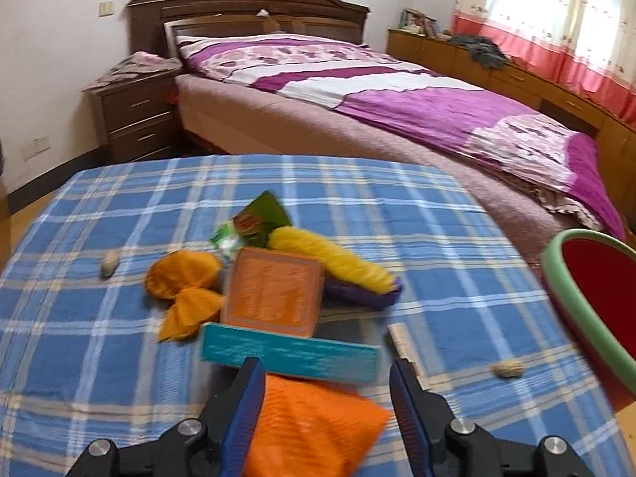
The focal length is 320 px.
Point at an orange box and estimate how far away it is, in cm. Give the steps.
Location: (275, 289)
Endpoints: (229, 284), (320, 299)
Size in the image = √((320 - 229)² + (299 - 284)²) = 92 px
True size ≈ 5.0 cm
Depth = focal length · true size / size in the image = 320 · 5.0 / 92 = 17.4 cm
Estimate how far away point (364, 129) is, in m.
0.840
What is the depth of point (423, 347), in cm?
22.0
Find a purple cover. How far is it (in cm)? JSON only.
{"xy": [534, 162], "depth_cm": 64.4}
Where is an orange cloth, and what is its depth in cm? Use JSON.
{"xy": [313, 436], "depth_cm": 11.9}
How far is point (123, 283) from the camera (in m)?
0.224
